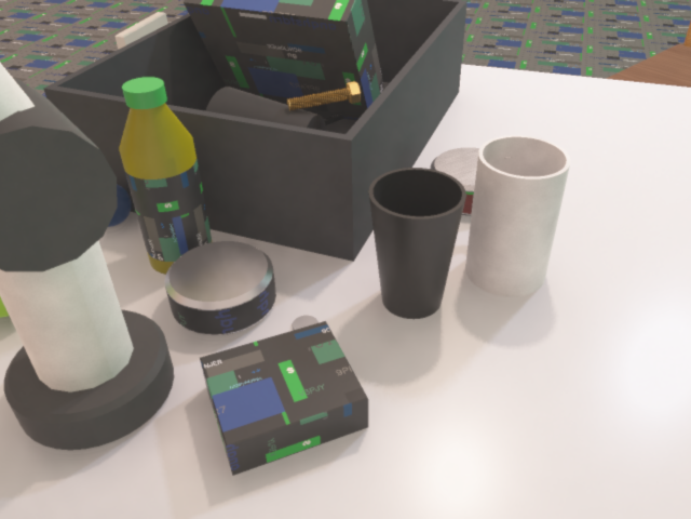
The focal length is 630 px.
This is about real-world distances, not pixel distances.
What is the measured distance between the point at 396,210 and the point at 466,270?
0.09 meters

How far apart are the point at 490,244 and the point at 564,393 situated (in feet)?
0.42

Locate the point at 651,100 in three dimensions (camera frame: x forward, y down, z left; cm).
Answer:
(83.1, -21.3, -40.9)

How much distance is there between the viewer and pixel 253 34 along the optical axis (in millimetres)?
710

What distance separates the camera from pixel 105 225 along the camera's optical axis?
0.35 metres

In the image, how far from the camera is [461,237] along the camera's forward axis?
595 mm

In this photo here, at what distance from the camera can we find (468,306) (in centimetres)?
51.9

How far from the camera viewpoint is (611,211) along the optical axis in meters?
0.62

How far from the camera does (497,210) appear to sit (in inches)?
19.02

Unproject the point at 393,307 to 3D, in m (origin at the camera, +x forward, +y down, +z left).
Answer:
(0.508, 0.039, -0.039)

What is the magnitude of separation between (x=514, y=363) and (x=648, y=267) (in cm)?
18.1

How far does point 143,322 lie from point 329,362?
0.14 meters

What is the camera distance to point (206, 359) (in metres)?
0.44

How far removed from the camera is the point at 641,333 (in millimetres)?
488

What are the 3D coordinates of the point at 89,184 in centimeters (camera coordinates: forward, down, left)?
(33.4, -3.9, 13.2)

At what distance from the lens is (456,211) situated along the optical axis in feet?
1.46

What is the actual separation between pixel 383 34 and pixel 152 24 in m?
1.56
